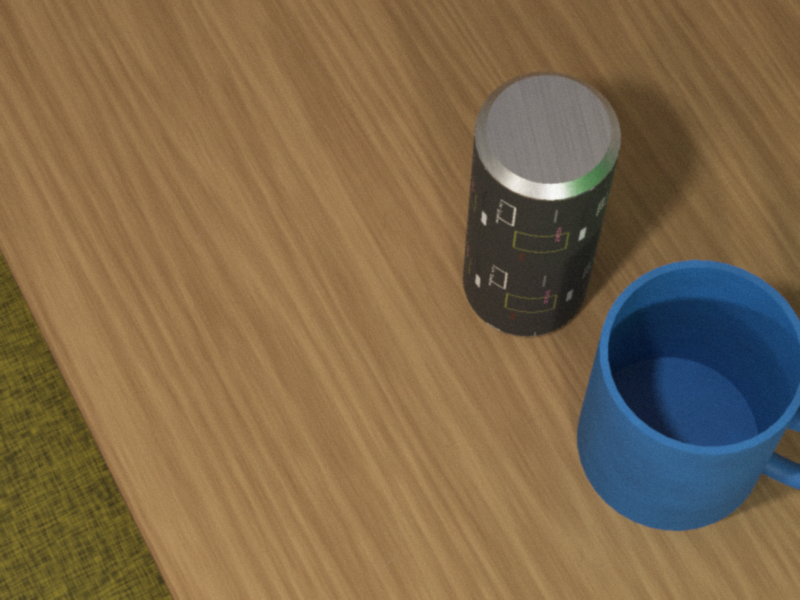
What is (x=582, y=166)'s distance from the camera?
26.37 inches

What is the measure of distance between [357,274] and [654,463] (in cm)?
17.2

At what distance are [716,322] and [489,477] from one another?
111mm

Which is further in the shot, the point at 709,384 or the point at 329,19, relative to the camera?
the point at 329,19

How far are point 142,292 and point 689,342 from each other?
231 mm

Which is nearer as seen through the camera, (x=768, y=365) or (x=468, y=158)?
(x=768, y=365)

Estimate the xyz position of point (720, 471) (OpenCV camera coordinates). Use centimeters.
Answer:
(11.8, 6.3, 68.8)

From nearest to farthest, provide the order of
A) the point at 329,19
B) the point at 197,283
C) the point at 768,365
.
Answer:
1. the point at 768,365
2. the point at 197,283
3. the point at 329,19

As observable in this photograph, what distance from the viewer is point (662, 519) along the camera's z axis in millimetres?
742

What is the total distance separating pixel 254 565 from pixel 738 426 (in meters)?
0.205

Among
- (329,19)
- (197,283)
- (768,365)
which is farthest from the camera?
(329,19)

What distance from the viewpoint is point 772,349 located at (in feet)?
2.363

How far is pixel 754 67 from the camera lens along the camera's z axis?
84.2 centimetres

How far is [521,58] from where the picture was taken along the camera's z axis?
2.768 ft

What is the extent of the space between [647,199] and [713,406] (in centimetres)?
10.0

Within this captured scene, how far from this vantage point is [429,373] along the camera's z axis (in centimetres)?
78.1

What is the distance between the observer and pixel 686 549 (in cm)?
75.1

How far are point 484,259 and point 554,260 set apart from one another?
1.27 inches

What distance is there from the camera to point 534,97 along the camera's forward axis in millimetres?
681

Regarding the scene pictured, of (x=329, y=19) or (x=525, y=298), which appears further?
(x=329, y=19)

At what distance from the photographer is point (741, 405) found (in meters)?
0.772

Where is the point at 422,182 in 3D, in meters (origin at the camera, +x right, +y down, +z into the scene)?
(0.010, -0.051, 0.818)

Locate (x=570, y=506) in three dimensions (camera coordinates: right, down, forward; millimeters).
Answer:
(69, 84, 758)
